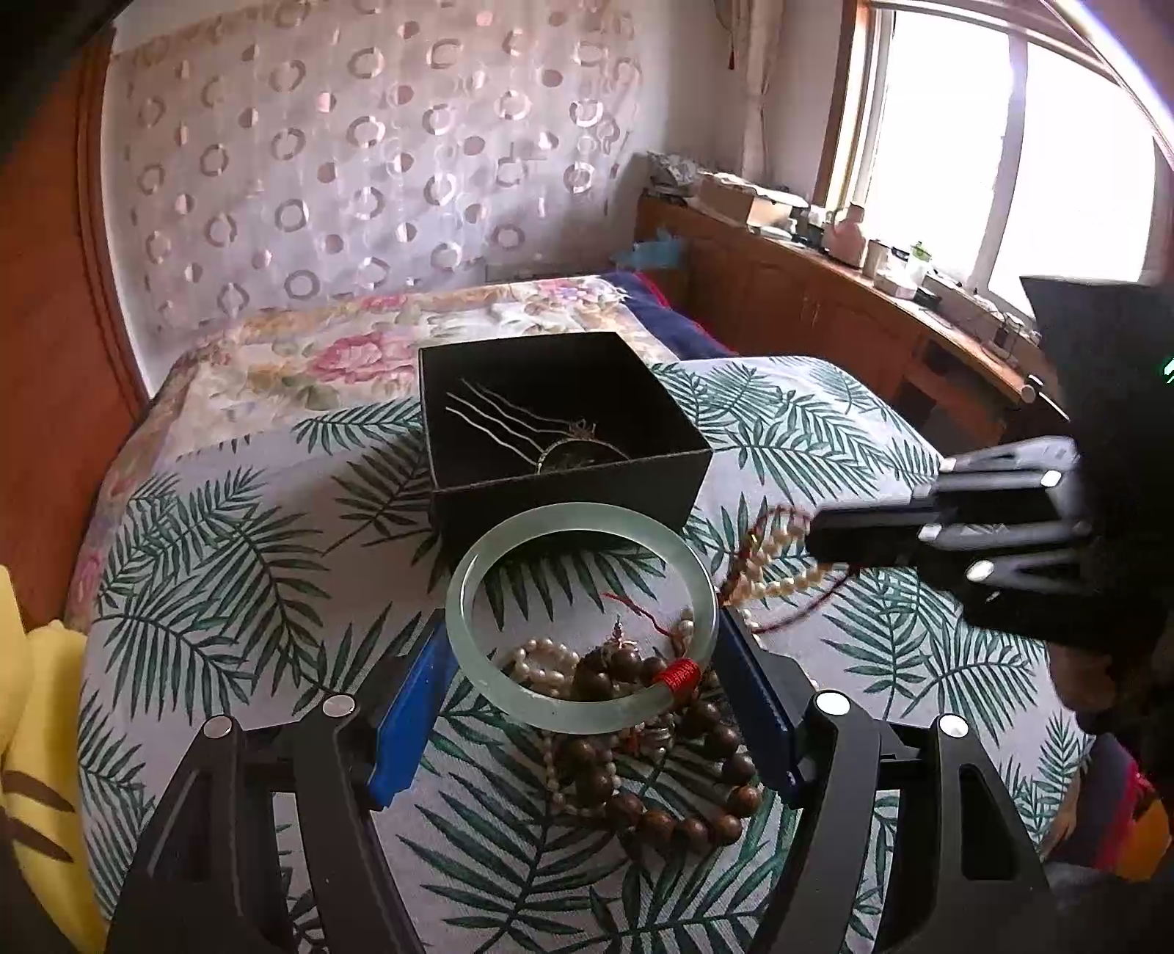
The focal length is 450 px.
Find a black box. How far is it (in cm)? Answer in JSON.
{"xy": [588, 376], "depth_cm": 28.7}
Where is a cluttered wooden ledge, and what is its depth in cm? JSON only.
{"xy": [963, 379], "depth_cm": 86.9}
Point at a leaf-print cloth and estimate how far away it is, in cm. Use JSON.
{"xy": [266, 564], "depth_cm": 19.5}
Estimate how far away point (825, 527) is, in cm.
14.8
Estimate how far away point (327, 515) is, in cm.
22.4
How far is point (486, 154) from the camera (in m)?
1.446
